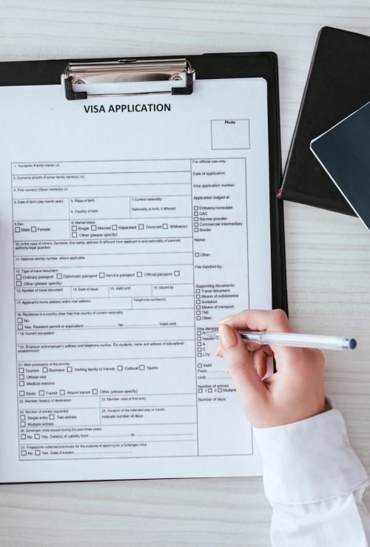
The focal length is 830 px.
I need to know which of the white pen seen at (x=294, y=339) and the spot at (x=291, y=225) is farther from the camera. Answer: the spot at (x=291, y=225)
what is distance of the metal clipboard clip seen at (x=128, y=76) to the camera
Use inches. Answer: 25.8 inches
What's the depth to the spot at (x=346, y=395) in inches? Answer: 26.1 inches
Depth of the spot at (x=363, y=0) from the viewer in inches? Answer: 26.1 inches
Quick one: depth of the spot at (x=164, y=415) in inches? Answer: 26.1 inches
